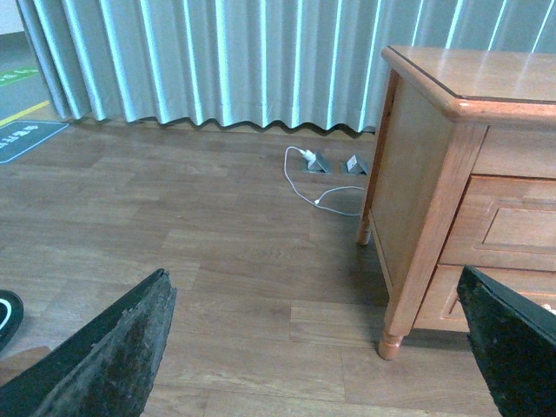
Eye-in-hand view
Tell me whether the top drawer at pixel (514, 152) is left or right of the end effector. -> right
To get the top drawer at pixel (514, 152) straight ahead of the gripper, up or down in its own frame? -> down
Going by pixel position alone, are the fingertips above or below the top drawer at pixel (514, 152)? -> below
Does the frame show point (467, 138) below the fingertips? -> no
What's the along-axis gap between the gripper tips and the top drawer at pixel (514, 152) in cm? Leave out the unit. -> 31.5
